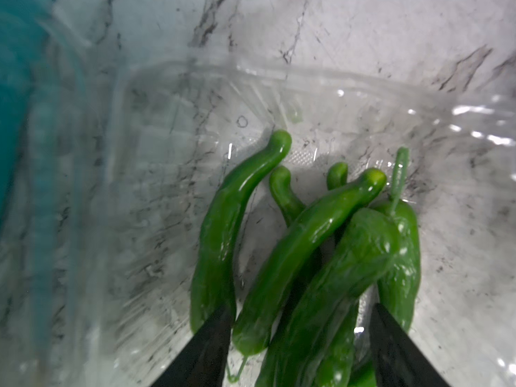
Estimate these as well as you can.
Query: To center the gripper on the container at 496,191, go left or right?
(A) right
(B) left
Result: A
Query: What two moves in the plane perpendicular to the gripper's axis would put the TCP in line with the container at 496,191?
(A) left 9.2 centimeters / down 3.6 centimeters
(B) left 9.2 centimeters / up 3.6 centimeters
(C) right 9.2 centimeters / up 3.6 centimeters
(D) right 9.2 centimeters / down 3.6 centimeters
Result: C
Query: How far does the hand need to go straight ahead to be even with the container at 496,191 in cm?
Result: 3.1 centimeters
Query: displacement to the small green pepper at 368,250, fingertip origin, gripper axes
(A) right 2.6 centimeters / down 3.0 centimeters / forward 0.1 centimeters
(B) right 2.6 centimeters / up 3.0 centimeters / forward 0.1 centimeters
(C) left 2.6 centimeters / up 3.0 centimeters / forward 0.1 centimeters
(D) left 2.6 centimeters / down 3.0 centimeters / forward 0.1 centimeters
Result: B
